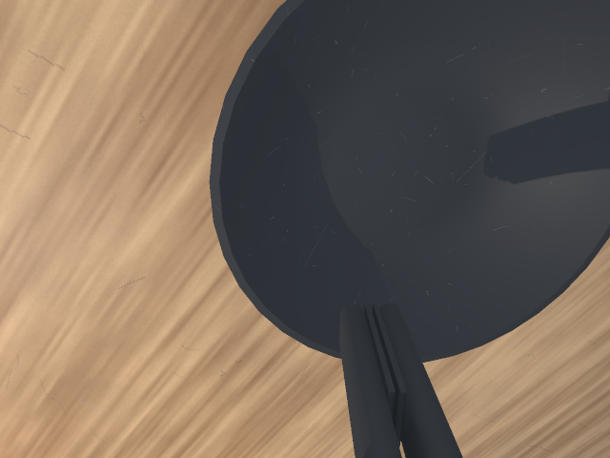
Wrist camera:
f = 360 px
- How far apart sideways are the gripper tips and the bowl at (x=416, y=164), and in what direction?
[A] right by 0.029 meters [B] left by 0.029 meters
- A
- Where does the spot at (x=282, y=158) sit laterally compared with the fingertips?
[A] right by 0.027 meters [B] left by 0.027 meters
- B
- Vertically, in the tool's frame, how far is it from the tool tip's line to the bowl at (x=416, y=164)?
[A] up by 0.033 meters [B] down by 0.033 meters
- A
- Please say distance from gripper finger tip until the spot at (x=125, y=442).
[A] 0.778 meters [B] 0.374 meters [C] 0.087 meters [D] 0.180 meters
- D
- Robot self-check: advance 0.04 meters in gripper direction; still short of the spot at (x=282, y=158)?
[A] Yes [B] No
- A
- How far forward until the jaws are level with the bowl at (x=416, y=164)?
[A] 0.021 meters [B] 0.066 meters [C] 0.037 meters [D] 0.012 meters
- B
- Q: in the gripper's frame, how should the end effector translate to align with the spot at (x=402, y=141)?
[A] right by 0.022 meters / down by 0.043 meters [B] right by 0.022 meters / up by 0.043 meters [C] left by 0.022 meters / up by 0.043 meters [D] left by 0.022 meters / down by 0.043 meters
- B
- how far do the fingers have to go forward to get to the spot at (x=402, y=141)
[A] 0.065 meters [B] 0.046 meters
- A
